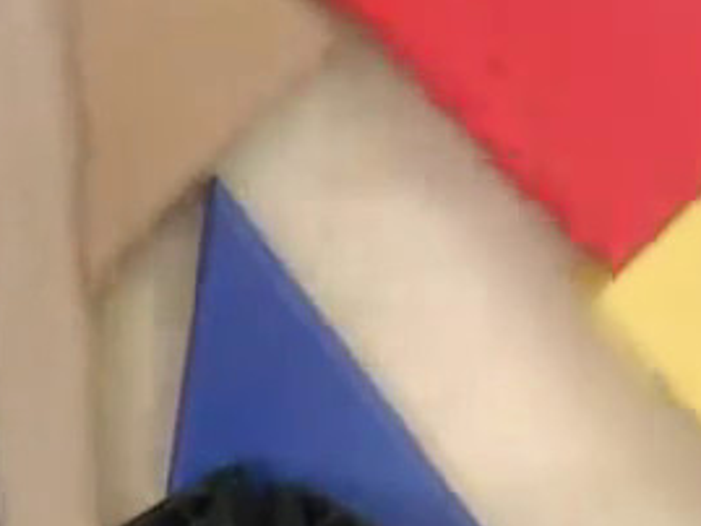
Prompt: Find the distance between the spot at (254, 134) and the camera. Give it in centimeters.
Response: around 11.9 cm

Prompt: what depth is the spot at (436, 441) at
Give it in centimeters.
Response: around 13.0 cm

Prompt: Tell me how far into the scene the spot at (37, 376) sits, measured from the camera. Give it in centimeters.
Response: around 11.5 cm

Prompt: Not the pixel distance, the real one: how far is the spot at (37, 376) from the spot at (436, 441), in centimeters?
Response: around 4.4 cm

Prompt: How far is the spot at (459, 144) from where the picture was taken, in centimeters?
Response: around 12.2 cm

